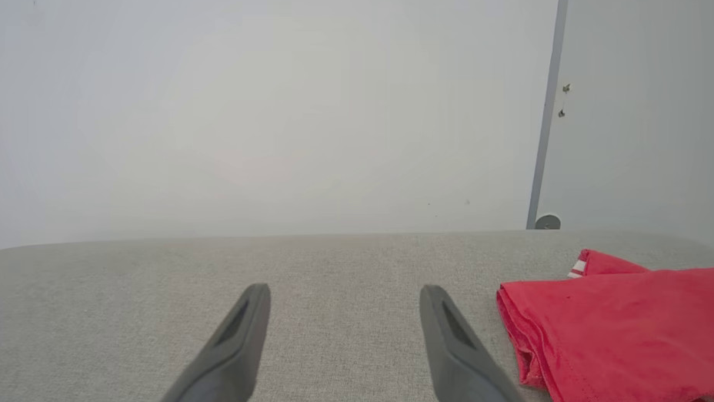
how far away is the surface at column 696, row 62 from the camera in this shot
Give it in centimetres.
about 53.6 cm
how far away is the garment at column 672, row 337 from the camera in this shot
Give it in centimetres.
about 24.0 cm
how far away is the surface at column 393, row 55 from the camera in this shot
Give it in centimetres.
about 57.5 cm
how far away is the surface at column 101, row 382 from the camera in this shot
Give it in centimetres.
about 27.9 cm
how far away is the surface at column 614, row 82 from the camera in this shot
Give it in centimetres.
about 56.0 cm
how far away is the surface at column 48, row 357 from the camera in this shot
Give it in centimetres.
about 30.9 cm
